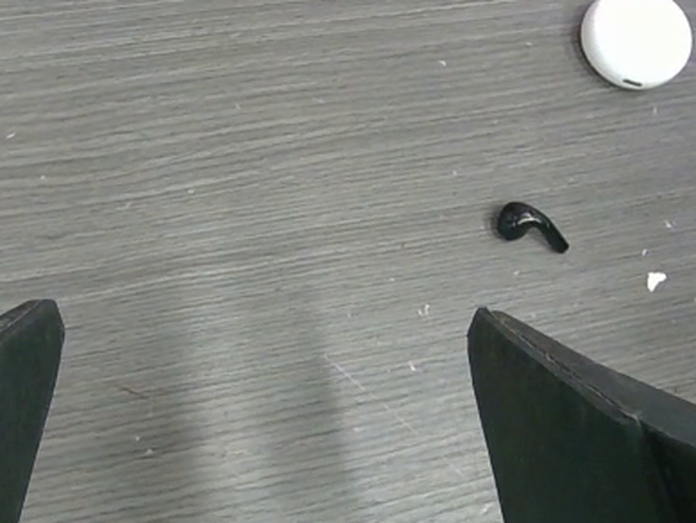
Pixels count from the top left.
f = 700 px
Input: What is the distance between the camera and the spot at (269, 72), in centimeters? Answer in JSON.
Output: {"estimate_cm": 29.8}
Input: How much deeper does the spot at (516, 33) sit in the image than the spot at (52, 423), in centimeters? Answer in JSON.
Output: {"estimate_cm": 8.9}
Input: I want to know how far the spot at (269, 72) is from the spot at (136, 296). Answer in centimeters. Answer in JSON.
Output: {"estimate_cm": 11.1}
